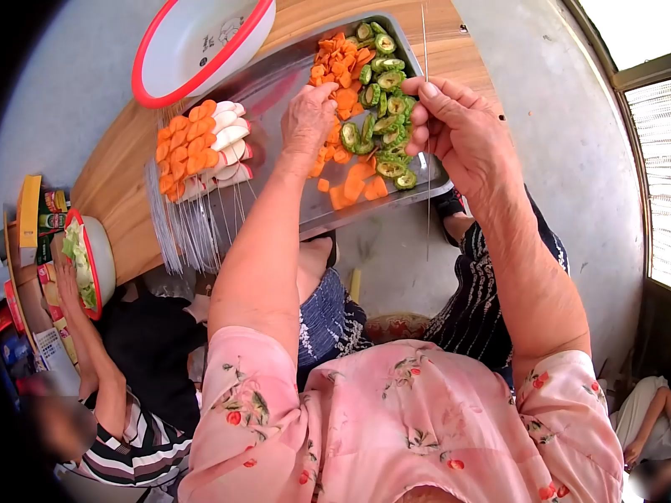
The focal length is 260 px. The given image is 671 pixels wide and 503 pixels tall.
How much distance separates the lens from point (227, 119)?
369 mm

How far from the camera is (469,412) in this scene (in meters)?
0.18

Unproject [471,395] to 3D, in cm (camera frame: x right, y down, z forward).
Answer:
(13.3, 15.1, 20.8)

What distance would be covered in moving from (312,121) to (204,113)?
234 millimetres

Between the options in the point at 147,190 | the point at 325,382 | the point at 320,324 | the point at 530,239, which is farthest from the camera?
the point at 147,190

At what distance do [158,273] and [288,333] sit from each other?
98.9 cm

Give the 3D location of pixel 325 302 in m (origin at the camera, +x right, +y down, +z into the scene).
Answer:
(-0.015, 0.071, 0.357)

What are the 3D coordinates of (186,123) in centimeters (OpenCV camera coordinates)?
(-27.2, -21.8, 35.9)

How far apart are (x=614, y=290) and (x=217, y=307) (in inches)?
47.02

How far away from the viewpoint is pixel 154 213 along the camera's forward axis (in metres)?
0.51

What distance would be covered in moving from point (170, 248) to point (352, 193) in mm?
449

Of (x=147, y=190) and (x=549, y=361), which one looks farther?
(x=147, y=190)

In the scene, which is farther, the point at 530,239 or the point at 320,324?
the point at 320,324

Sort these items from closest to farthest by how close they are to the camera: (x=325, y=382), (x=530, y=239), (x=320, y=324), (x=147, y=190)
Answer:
1. (x=530, y=239)
2. (x=325, y=382)
3. (x=320, y=324)
4. (x=147, y=190)

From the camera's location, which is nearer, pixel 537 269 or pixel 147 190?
pixel 537 269

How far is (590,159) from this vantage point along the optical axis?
1.585ft

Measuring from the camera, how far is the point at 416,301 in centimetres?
73.8

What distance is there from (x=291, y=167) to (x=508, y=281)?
0.26 m

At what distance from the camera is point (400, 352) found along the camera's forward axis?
0.31 m

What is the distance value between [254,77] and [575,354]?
60.6 centimetres

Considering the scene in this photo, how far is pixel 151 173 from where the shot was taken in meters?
0.50

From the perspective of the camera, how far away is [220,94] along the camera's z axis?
0.39m

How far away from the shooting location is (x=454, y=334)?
34.2cm
